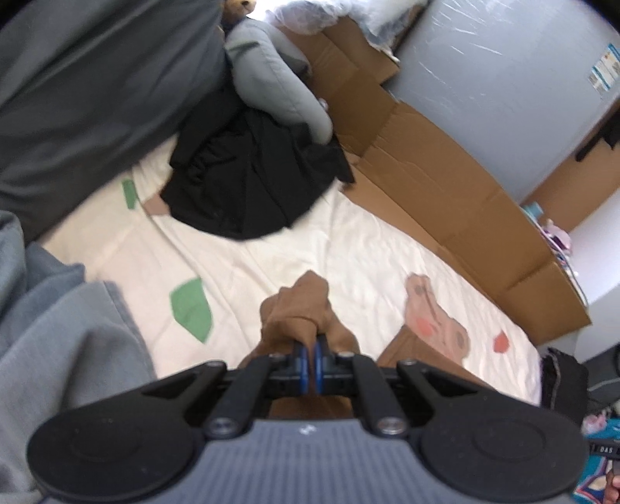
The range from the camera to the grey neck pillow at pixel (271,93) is 375 mm.
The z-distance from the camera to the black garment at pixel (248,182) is 380 mm.
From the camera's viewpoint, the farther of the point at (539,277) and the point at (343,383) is the point at (539,277).
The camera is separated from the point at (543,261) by 472 mm.
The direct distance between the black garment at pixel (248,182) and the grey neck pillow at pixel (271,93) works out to 150 mm.
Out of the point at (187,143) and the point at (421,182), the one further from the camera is the point at (421,182).
